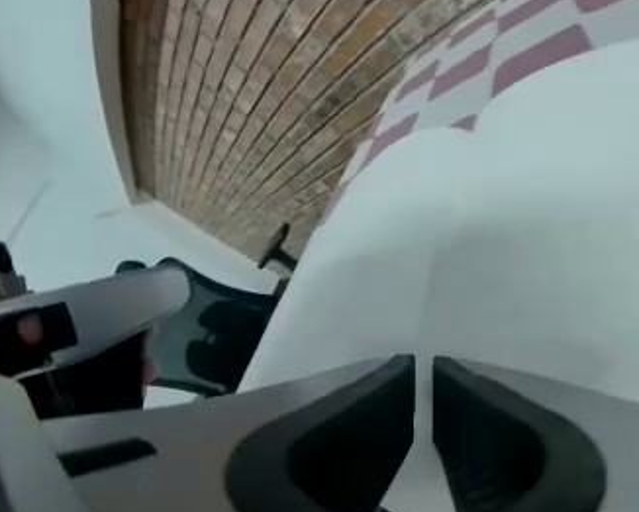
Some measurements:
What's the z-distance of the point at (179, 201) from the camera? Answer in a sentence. From the viewpoint of this photo, the point at (179, 201) is 201.7 cm away.
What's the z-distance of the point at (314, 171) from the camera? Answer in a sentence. From the viewpoint of this photo, the point at (314, 171) is 96.2 cm away.
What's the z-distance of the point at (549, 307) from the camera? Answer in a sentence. From the viewpoint of this photo, the point at (549, 307) is 8.0 cm away.
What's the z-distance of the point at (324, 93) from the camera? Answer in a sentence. From the viewpoint of this photo, the point at (324, 93) is 64.5 cm away.
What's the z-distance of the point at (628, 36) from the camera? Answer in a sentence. From the viewpoint of this photo, the point at (628, 36) is 8.0 cm away.
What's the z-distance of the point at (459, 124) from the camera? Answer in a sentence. From the viewpoint of this photo, the point at (459, 124) is 19.6 cm away.
